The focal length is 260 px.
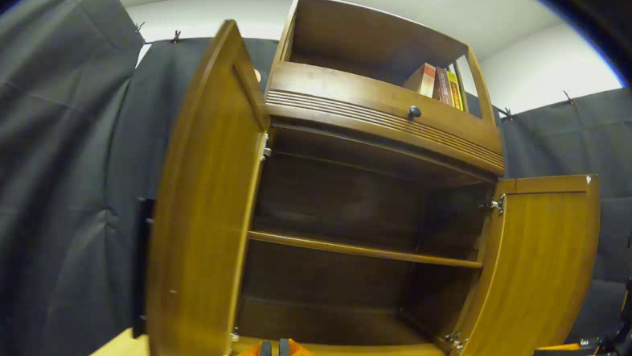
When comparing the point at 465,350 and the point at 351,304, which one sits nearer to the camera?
the point at 465,350

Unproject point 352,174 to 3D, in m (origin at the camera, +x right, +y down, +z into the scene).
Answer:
(0.113, -0.015, 0.789)

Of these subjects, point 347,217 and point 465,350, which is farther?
point 347,217

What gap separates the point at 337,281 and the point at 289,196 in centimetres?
35.4

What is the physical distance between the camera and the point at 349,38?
2.474 ft

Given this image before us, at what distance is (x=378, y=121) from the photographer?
490mm

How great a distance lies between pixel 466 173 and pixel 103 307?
1.264 m

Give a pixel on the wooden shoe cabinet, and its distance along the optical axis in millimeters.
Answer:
(373, 133), 480 millimeters

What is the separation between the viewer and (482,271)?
0.484 metres

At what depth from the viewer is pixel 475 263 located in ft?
1.619

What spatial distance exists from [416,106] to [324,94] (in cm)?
19.2

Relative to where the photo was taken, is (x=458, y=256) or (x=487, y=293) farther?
(x=458, y=256)

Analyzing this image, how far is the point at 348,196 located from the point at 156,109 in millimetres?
810

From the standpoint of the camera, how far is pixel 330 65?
886 millimetres

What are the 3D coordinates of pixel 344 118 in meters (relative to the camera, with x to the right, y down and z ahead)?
(0.056, -0.128, 0.478)

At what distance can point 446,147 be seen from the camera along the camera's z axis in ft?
1.653

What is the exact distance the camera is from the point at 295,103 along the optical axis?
0.468 m

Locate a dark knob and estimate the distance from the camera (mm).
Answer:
(414, 113), 494 mm

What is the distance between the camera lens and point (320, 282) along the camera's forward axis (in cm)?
76.7
